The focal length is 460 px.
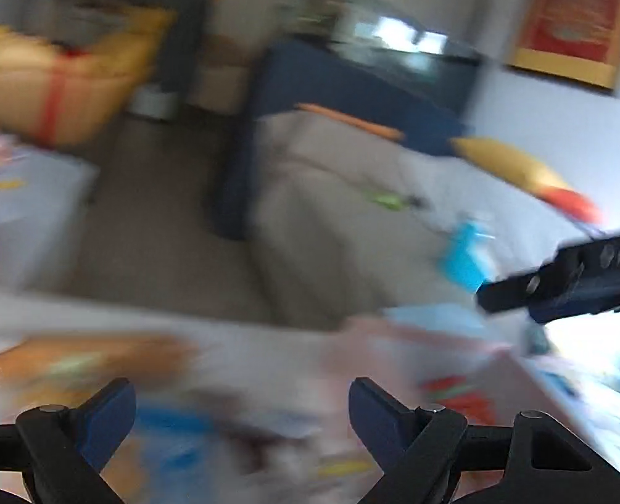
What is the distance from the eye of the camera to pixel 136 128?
3304 mm

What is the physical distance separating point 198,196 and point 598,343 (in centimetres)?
198.0

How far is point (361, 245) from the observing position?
112.2cm

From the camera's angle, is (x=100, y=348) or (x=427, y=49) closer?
(x=100, y=348)

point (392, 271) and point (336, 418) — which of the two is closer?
point (336, 418)

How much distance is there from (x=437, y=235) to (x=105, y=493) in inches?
59.63

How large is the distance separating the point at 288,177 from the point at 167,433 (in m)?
1.44

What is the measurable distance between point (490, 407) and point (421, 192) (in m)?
1.49

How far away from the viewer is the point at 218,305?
146.8cm

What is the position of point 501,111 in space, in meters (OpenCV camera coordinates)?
(0.892, -0.640, 1.927)

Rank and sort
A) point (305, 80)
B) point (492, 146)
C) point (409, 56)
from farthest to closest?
point (409, 56), point (305, 80), point (492, 146)

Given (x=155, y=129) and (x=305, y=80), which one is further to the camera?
(x=155, y=129)

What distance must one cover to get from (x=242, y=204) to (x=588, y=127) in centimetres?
146.3

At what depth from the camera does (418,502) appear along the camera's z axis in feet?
0.21

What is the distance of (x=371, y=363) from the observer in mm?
305

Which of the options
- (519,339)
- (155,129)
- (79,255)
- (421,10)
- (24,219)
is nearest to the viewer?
(24,219)

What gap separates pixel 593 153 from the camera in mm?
1445

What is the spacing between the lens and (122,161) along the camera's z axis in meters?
2.45

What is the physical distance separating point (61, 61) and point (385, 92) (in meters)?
1.29

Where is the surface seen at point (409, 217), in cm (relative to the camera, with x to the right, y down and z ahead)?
(35.2, -12.2, 159.9)

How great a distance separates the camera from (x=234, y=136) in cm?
200.2

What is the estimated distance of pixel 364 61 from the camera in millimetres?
1987

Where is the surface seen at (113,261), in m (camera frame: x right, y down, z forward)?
(-0.650, 0.027, 1.447)
